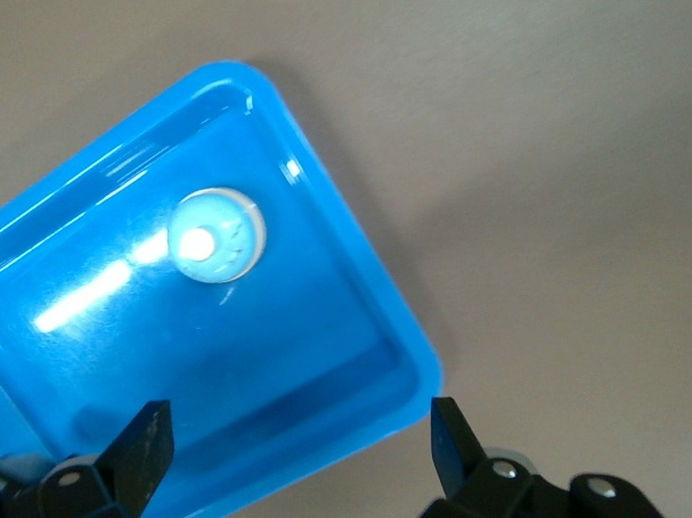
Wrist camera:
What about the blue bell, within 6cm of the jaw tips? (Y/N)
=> N
